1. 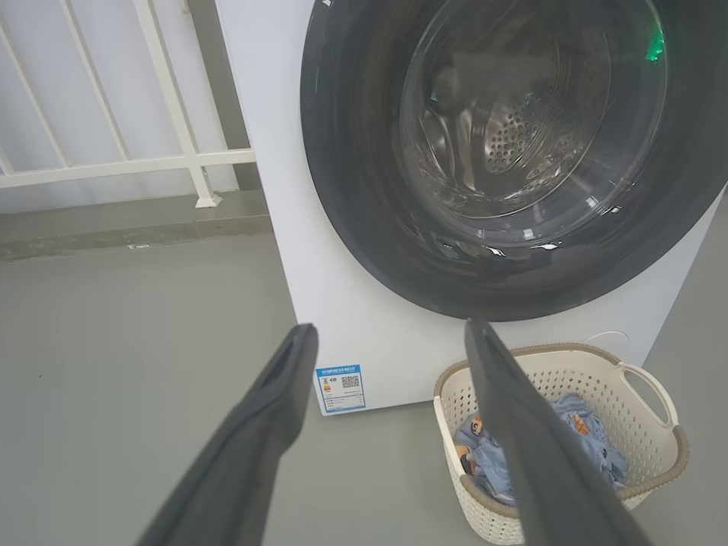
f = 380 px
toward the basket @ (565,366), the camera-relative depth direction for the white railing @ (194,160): closer
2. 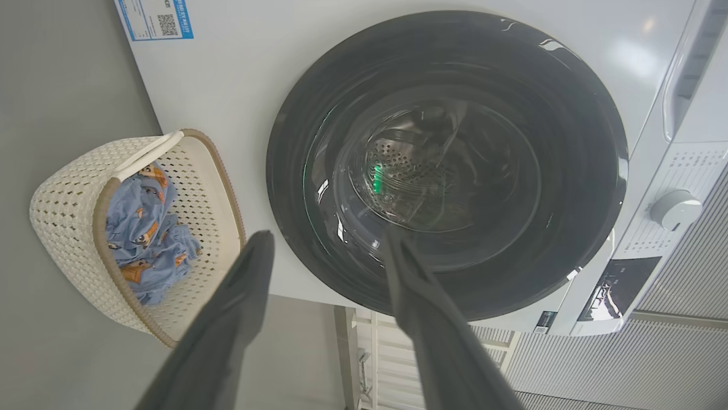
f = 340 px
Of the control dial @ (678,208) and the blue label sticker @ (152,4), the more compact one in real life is the control dial.
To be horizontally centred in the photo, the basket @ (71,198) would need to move right.
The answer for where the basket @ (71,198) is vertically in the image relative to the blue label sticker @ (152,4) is down.
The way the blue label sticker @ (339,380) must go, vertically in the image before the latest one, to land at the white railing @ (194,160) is up.
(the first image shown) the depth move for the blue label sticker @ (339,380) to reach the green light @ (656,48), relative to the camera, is closer
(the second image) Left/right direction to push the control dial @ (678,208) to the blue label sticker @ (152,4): left.
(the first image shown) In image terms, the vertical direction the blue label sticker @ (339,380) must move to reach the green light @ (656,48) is up.
